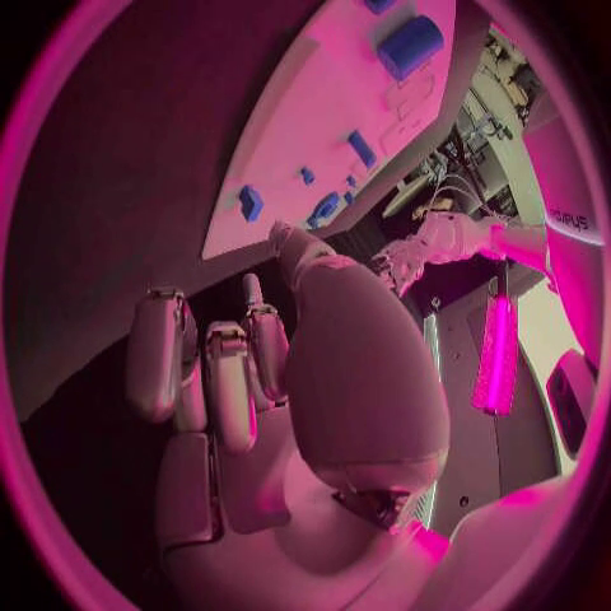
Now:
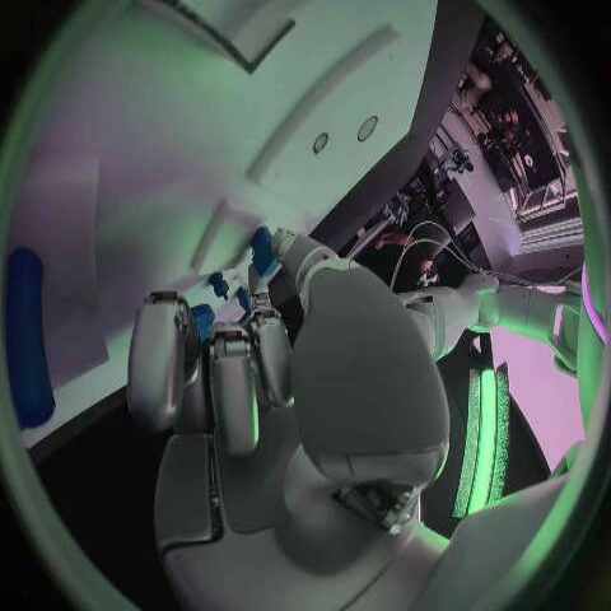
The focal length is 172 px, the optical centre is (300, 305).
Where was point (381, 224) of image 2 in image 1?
[420, 180]
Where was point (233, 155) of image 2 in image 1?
[381, 133]
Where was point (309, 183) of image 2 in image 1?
[392, 144]
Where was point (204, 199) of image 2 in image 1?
[370, 142]
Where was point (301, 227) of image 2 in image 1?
[382, 163]
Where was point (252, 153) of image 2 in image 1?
[384, 132]
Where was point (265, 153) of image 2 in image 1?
[386, 133]
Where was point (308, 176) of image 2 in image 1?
[393, 141]
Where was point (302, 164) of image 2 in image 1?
[393, 137]
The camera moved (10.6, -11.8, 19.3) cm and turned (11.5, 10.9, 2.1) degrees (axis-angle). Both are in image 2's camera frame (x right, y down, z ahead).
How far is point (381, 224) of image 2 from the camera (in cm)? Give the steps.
Same point in image 1: (420, 180)
Lens distortion: too large to triangulate
Depth by eye ~ 132.2 cm
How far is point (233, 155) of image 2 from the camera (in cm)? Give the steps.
Same point in image 1: (381, 133)
Lens distortion: too large to triangulate
Depth by eye ~ 6.5 cm
